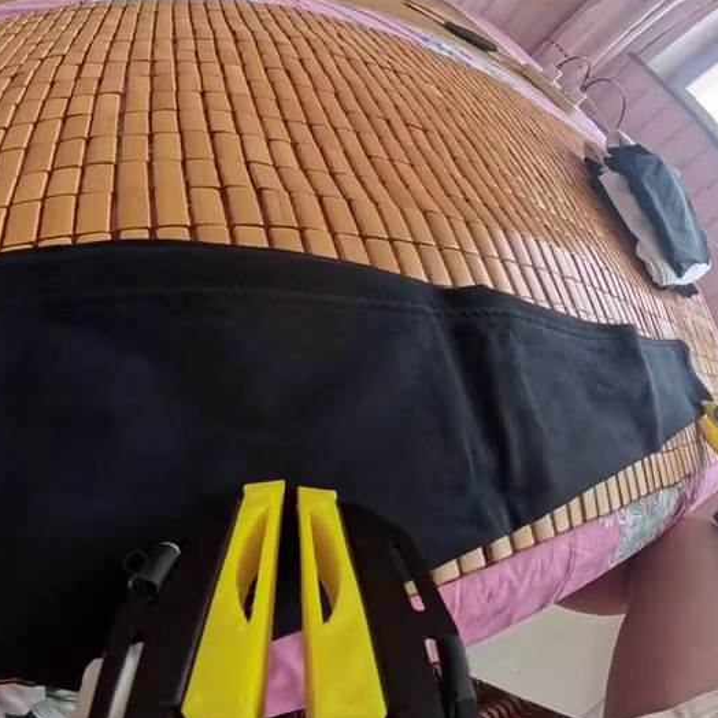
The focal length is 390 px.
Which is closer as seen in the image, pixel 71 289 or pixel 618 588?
pixel 71 289

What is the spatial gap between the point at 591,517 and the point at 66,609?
0.370 meters

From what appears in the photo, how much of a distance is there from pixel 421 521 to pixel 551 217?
1.510 ft

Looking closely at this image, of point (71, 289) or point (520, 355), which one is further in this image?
point (520, 355)

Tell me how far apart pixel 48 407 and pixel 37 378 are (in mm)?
15

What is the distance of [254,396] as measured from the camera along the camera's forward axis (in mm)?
182

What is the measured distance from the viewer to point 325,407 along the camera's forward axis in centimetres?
19.6

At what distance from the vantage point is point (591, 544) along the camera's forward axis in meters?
0.281

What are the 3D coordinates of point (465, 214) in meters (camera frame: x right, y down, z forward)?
(0.104, -0.144, 0.374)

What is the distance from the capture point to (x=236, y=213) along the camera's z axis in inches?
9.90

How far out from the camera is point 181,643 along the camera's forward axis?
5.3 centimetres

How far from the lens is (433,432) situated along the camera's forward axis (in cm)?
22.2

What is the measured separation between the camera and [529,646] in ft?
2.838

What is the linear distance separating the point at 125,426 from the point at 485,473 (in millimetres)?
205

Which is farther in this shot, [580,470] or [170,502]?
[580,470]

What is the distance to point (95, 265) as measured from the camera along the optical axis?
0.561 ft

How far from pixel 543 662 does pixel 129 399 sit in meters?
1.310

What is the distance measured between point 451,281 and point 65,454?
0.945 ft

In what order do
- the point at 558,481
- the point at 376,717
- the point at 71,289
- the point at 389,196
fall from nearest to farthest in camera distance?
the point at 376,717 < the point at 71,289 < the point at 558,481 < the point at 389,196

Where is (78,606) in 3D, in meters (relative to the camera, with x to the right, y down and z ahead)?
(-0.114, 0.094, 0.106)

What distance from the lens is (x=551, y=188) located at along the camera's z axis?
0.541 meters

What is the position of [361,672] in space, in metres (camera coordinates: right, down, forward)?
(0.002, 0.056, 0.055)

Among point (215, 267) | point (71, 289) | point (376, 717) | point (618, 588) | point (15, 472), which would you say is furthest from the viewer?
point (618, 588)
